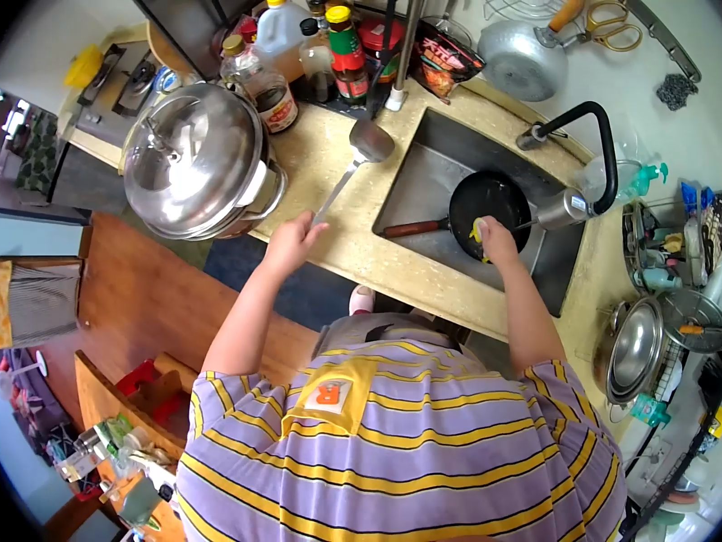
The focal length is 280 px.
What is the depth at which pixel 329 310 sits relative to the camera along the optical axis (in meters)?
1.404

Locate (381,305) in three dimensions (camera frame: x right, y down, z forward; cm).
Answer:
(11.8, 19.3, 157.4)

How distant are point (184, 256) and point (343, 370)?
1.469m

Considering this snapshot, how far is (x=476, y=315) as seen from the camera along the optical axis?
0.611m

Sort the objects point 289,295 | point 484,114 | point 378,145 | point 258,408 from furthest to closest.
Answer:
point 289,295, point 484,114, point 378,145, point 258,408

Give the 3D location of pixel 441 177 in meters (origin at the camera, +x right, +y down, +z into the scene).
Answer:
(0.250, -0.293, 0.813)

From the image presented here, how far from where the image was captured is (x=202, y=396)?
30.7cm

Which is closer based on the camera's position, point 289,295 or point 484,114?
point 484,114

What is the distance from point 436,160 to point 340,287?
78.2 cm

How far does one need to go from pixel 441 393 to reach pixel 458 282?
37.5cm

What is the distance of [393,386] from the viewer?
0.288m

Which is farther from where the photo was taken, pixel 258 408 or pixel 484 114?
pixel 484 114

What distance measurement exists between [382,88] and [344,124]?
0.418 feet

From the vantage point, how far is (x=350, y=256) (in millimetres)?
605

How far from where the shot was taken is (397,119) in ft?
1.945

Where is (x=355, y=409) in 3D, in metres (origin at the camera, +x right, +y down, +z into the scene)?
(-0.007, 0.135, 0.250)

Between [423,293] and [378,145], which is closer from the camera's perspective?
[378,145]

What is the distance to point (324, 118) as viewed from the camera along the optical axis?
1.929ft

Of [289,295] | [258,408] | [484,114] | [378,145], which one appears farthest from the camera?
[289,295]

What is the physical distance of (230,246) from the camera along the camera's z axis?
1.467 m

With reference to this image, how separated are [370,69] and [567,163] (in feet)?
1.946

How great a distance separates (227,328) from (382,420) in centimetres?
28.0

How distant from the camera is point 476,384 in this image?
0.947 ft
